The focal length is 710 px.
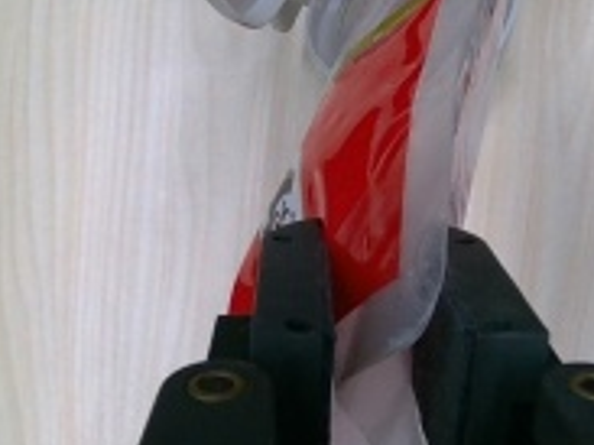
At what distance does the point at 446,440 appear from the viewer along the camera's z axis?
0.089m

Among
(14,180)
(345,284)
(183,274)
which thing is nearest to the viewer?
(345,284)

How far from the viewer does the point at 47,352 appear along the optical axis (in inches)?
15.84

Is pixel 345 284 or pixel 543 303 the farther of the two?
pixel 543 303

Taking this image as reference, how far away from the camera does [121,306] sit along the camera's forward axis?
0.395 meters

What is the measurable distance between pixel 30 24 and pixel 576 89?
0.304 m

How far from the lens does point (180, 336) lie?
1.271 ft

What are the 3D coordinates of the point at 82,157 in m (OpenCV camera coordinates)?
(-0.120, -0.036, 0.407)

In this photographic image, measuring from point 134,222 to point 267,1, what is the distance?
171mm

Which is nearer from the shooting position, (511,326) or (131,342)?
(511,326)

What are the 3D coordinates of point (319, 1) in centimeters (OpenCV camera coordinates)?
(0.9, -8.6, 28.4)

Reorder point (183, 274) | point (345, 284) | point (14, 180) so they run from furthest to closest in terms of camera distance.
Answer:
1. point (14, 180)
2. point (183, 274)
3. point (345, 284)

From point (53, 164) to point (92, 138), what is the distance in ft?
0.091

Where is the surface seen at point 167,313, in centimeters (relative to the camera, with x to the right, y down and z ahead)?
(-7.1, 5.1, 39.0)

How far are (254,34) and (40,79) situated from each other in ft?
0.420

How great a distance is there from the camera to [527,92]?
362 millimetres

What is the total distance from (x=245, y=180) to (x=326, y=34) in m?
0.118

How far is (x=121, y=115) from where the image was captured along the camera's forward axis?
1.329ft

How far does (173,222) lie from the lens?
39.3 cm

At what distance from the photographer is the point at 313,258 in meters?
0.105

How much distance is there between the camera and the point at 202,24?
15.75 inches

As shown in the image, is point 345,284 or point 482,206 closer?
point 345,284

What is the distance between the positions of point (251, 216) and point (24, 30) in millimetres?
174
